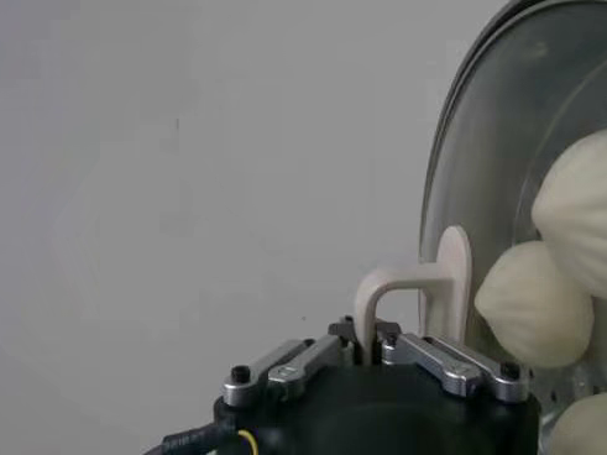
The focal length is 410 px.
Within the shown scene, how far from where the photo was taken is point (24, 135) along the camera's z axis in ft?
1.567

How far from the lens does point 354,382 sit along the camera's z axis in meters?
0.162

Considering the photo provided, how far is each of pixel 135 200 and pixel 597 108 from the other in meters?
0.442

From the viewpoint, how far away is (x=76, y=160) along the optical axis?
1.566 ft

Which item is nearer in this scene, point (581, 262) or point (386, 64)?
point (581, 262)

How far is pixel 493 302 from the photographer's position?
24.0 centimetres

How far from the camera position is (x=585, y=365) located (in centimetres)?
21.8

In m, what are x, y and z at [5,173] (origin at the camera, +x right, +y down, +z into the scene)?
(-0.331, -0.060, 0.482)

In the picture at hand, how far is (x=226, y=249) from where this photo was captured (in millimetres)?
478

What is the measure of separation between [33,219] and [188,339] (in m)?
0.220

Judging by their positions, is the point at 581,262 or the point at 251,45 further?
the point at 251,45

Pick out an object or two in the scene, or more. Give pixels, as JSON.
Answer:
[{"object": "round glass lid", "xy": [522, 113]}]

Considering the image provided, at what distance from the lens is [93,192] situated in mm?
479

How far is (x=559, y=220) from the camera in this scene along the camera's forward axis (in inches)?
6.63

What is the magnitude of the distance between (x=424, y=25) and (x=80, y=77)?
382mm

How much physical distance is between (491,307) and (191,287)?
34.5 centimetres

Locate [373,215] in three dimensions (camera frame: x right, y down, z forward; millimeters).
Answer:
(82, -14, 469)

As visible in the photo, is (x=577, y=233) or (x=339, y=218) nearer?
(x=577, y=233)
